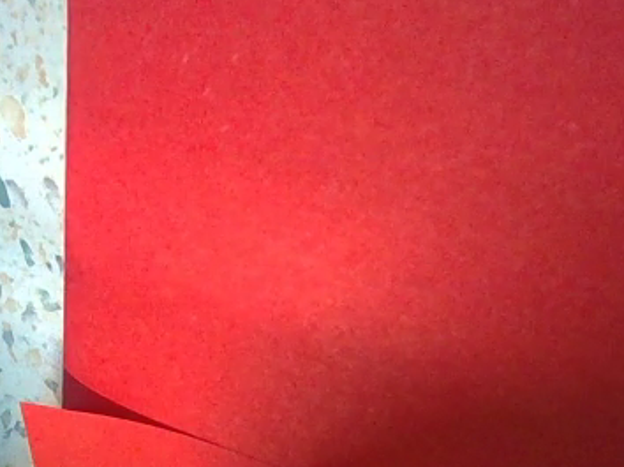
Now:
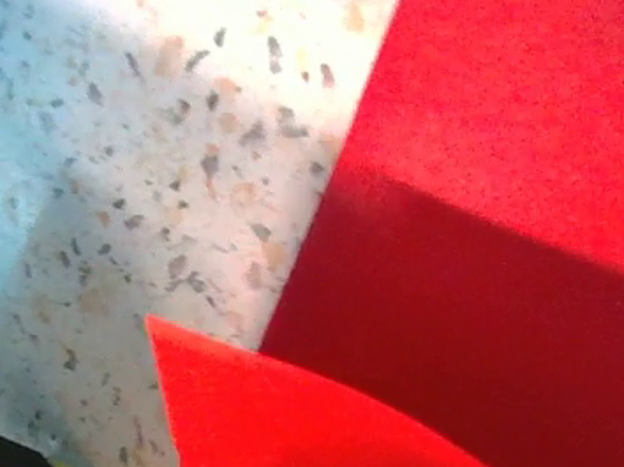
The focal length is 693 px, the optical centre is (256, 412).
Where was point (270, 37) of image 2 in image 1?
[21, 240]
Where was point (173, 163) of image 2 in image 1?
out of view
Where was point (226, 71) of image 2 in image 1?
[1, 267]
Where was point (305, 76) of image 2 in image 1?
[49, 265]
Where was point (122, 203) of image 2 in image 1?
out of view
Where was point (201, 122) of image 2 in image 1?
out of view
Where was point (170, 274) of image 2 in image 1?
[3, 424]
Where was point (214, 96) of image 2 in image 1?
out of view
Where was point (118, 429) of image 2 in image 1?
out of view
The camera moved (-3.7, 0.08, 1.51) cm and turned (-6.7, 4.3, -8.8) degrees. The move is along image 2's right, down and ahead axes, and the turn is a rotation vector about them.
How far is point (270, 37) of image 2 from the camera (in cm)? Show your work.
In image 1: (21, 240)
Lens distortion: small
With the camera's turn undone = (21, 240) rotated by (6.7, -4.3, 8.8) degrees = (-12, 104)
Parallax in x = -12 - 270 = -282 px
Pixels from centre = -12 - 256 = -268 px
Depth = (focal length · move right - pixels from centre · move ahead) / parallax = (693 · (-3.7) - (-268) · 1.51) / (-282) = (-2564.1 - (-404.68)) / (-282) = -2159.42 / (-282) = 7.7 cm
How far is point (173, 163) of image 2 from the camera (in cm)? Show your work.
In image 1: out of view, so can't triangulate
Estimated depth ≈ 8.8 cm
